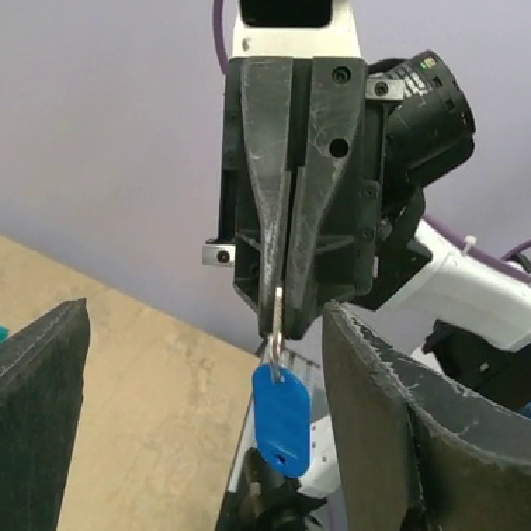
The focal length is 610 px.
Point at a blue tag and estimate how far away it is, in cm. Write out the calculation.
Location: (278, 398)
Edges: (254, 420), (309, 420)
Size in the image = 309 - 254 = 55 px
Actual size: about 1.8 cm
Distance from the camera = focal length * actual size / size in the image = 610 * 1.8 / 55 = 20.0 cm
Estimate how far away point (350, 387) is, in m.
0.111
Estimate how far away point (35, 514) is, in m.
0.106
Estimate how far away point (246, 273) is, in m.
0.264
